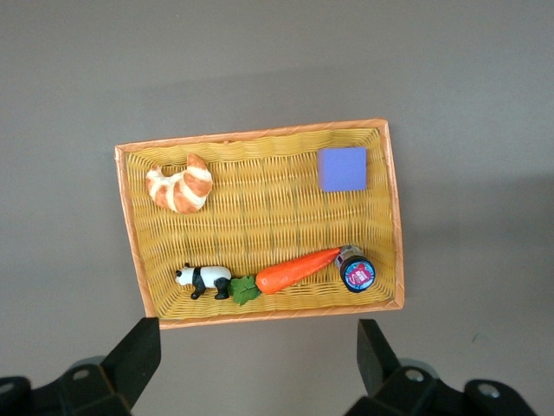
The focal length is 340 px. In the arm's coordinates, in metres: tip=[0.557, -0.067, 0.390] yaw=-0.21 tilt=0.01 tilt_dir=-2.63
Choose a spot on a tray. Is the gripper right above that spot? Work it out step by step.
Tray: pixel (266, 216)
Going straight down, the gripper lands at: (276, 226)
Error right in the image ≈ -0.015 m
Error up in the image ≈ 0.018 m
Image right, in the arm's axes = (cos(yaw), sin(yaw)) = (cos(-0.21), sin(-0.21)) = (0.978, -0.208)
Image up, in the arm's axes = (-sin(yaw), cos(yaw)) = (0.208, 0.978)
Move = error right × image right + error up × image up = -0.015 × (0.978, -0.208) + 0.018 × (0.208, 0.978) = (-0.011, 0.021) m
New position = tip + move = (0.557, -0.067) + (-0.011, 0.021) = (0.546, -0.046) m
Length of the move = √((-0.011)² + 0.021²) = 0.024 m
Lined up (within 0.02 m)? 0.024 ≥ 0.02, so no
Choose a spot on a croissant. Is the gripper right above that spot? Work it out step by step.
Croissant: pixel (182, 192)
Going straight down, the gripper lands at: (276, 226)
Error right in the image ≈ -0.137 m
Error up in the image ≈ 0.062 m
Image right, in the arm's axes = (cos(yaw), sin(yaw)) = (cos(-0.21), sin(-0.21)) = (0.978, -0.208)
Image up, in the arm's axes = (-sin(yaw), cos(yaw)) = (0.208, 0.978)
Move = error right × image right + error up × image up = -0.137 × (0.978, -0.208) + 0.062 × (0.208, 0.978) = (-0.121, 0.089) m
New position = tip + move = (0.557, -0.067) + (-0.121, 0.089) = (0.436, 0.022) m
Length of the move = √((-0.121)² + 0.089²) = 0.150 m
Lined up (within 0.02 m)? 0.150 ≥ 0.02, so no
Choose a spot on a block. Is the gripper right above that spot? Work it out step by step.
Block: pixel (341, 165)
Going straight down, the gripper lands at: (276, 226)
Error right in the image ≈ 0.096 m
Error up in the image ≈ 0.096 m
Image right, in the arm's axes = (cos(yaw), sin(yaw)) = (cos(-0.21), sin(-0.21)) = (0.978, -0.208)
Image up, in the arm's axes = (-sin(yaw), cos(yaw)) = (0.208, 0.978)
Move = error right × image right + error up × image up = 0.096 × (0.978, -0.208) + 0.096 × (0.208, 0.978) = (0.114, 0.074) m
New position = tip + move = (0.557, -0.067) + (0.114, 0.074) = (0.671, 0.007) m
Length of the move = √(0.114² + 0.074²) = 0.136 m
Lined up (within 0.02 m)? 0.136 ≥ 0.02, so no
